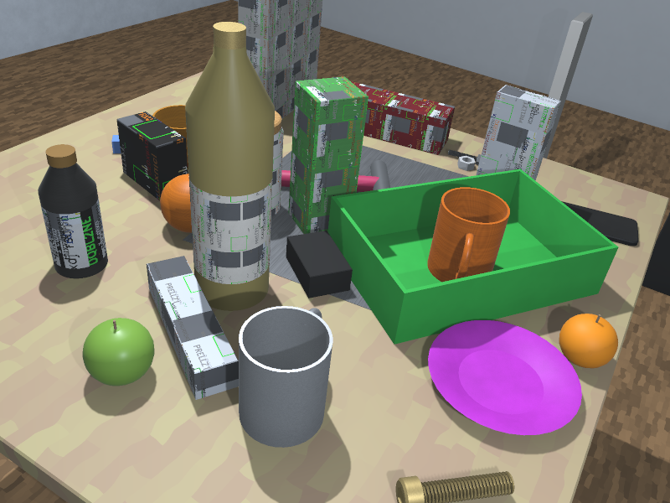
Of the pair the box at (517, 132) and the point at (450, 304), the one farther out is the box at (517, 132).
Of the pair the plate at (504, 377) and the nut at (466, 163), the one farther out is the nut.
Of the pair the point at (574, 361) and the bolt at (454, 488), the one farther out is the point at (574, 361).
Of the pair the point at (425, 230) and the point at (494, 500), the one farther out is the point at (425, 230).
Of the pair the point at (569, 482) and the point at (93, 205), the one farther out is the point at (93, 205).
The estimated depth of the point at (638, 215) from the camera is 39.0 in.
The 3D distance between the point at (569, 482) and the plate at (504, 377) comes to 5.0 in.
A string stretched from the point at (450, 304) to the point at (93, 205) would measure 16.5 in.
